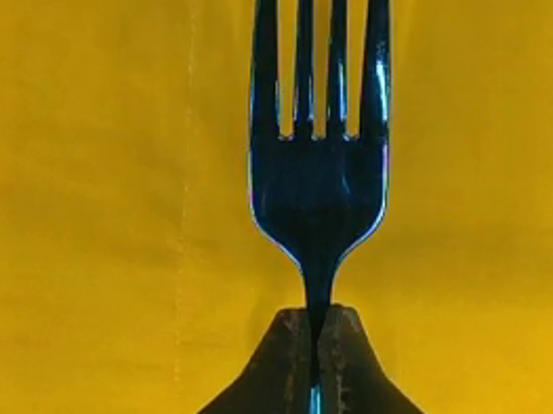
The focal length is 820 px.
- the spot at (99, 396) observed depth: 7.3 inches
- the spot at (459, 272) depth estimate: 6.6 inches
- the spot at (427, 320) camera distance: 6.8 inches
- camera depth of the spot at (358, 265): 6.7 inches
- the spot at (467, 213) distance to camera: 6.4 inches
